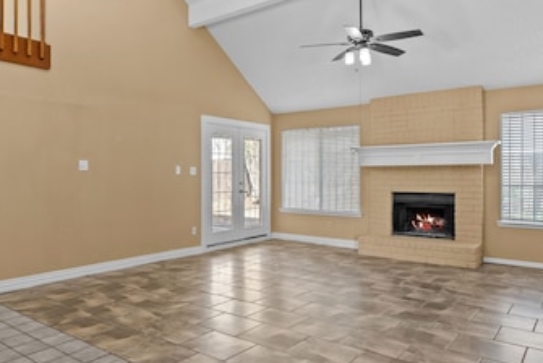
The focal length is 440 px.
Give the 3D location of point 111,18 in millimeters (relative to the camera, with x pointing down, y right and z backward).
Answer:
(-2103, -2086, -5408)

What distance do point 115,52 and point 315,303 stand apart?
3.88m

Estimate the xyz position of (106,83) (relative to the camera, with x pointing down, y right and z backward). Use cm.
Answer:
(-125, -212, -531)

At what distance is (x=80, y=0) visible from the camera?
16.4 ft

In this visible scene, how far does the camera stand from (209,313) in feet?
12.8

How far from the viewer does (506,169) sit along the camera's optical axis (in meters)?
6.80

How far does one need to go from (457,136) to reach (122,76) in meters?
4.77

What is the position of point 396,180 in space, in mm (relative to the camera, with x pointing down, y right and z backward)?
(-12, 1838, -7338)

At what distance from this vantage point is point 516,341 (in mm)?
3682

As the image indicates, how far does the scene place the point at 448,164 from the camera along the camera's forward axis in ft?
22.5

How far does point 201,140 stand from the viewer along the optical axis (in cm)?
689

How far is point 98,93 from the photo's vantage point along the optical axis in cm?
520

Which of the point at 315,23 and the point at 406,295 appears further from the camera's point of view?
the point at 315,23

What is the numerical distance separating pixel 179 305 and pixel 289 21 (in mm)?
4353

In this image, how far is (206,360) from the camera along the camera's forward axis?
9.57 feet

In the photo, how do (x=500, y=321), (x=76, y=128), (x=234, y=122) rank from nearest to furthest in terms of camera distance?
(x=500, y=321), (x=76, y=128), (x=234, y=122)

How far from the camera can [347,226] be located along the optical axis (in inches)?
312

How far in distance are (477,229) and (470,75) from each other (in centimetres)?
212

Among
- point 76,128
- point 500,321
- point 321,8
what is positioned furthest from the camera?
point 321,8

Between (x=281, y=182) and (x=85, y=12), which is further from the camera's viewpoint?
(x=281, y=182)

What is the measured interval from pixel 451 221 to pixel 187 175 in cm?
394

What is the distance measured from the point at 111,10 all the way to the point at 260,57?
8.74 feet
